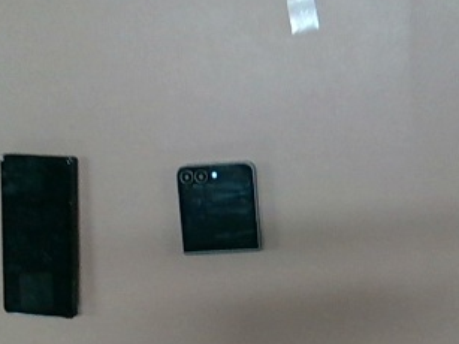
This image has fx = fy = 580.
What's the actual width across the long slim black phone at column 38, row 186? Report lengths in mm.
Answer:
74 millimetres.
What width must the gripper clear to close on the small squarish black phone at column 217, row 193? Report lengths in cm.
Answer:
7.2 centimetres.
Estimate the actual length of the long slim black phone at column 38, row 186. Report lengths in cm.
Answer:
15.5 centimetres.
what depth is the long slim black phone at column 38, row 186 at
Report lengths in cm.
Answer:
54.4 centimetres.
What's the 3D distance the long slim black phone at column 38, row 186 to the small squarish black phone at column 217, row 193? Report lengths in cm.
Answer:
17.0 centimetres.
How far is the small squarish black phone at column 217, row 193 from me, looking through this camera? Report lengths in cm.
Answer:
53.8 centimetres.
